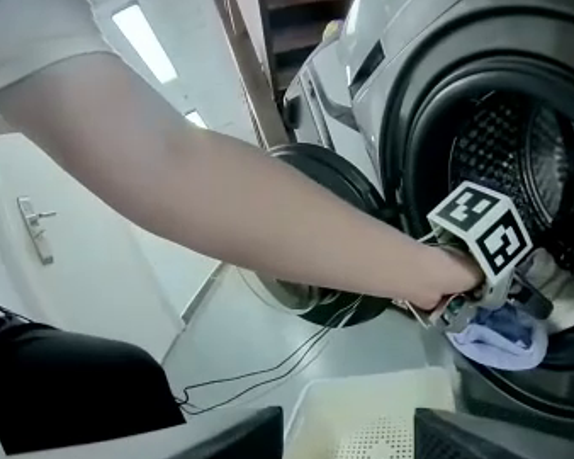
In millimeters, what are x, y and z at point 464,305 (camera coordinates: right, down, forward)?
(200, 79, 235)

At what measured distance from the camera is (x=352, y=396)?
529mm

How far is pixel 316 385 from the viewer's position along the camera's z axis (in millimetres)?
571

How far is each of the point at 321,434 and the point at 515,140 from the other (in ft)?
2.900

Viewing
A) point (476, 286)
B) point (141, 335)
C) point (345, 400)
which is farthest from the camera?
point (141, 335)

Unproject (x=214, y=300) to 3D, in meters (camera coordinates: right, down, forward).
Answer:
(-0.689, 0.634, 2.353)

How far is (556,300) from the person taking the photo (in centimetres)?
22.8

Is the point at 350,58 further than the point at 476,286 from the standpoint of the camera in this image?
Yes

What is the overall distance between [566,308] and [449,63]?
0.346m

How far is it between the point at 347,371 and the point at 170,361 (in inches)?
48.37

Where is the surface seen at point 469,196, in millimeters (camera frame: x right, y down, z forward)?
(184, -43, 226)

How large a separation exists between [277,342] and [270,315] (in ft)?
1.159

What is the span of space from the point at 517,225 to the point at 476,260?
5.6 cm

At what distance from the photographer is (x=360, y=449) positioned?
43.6 cm

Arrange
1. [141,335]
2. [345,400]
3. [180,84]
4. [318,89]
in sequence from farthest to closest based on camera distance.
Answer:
1. [180,84]
2. [141,335]
3. [318,89]
4. [345,400]

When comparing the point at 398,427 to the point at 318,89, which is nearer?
the point at 398,427

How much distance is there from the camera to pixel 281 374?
0.951 meters

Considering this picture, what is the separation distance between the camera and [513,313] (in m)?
0.237

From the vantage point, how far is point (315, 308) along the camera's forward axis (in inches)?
22.99

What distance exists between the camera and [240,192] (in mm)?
197

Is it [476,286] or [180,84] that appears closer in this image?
[476,286]

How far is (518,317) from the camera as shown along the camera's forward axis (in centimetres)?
22.8

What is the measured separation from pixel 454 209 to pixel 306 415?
22.20 inches
